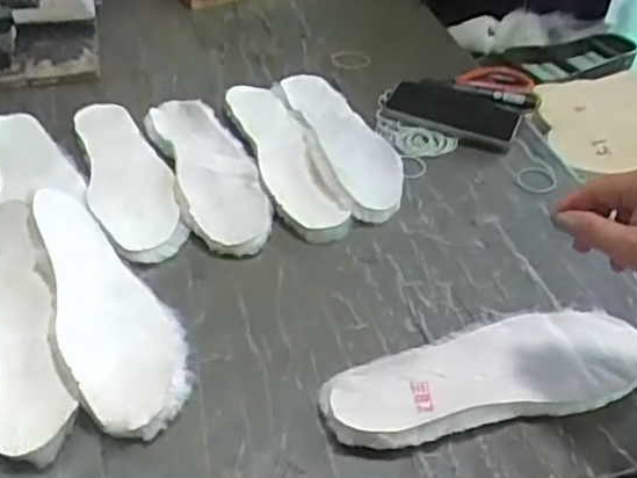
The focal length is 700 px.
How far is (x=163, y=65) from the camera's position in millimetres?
898

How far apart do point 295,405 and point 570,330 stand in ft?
0.796

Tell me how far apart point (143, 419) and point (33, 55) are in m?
0.611

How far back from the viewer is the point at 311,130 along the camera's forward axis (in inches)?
30.70

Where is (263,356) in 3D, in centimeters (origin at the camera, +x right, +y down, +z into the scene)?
(-4.6, 10.0, 59.4)

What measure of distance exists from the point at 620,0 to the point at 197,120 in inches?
29.43

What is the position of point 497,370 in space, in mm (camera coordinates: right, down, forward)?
(143, 106, 568)

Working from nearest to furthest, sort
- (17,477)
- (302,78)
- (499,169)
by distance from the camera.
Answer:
(17,477), (499,169), (302,78)

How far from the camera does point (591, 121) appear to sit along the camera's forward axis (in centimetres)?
89.5

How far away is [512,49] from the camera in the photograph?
40.00 inches

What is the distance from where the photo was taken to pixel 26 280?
61.5 cm

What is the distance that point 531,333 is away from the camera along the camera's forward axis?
0.596 m

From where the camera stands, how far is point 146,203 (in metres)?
0.716

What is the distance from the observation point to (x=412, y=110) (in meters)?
0.836

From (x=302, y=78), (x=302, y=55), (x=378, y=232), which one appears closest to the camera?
(x=378, y=232)

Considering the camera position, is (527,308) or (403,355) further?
(527,308)

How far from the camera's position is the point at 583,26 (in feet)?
3.566

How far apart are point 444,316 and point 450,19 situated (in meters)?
0.598

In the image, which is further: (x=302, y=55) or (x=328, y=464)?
(x=302, y=55)

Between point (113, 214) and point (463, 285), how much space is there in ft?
1.141

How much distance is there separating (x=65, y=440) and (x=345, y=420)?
20.6cm

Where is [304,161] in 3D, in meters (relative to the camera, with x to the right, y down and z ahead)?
(-0.015, -0.082, 0.750)

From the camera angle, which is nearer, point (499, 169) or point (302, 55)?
point (499, 169)
